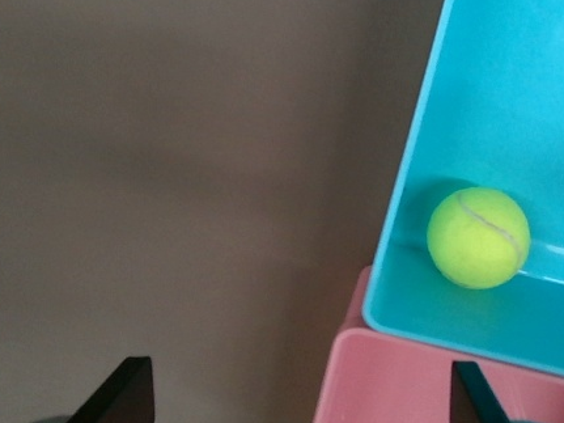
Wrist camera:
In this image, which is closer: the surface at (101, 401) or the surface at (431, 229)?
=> the surface at (101, 401)
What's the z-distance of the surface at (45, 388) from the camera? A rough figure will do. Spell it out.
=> five hundred twenty-seven millimetres
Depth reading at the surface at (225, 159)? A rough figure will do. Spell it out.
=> four hundred three millimetres
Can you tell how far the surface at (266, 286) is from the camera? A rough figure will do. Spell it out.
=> four hundred thirty-seven millimetres
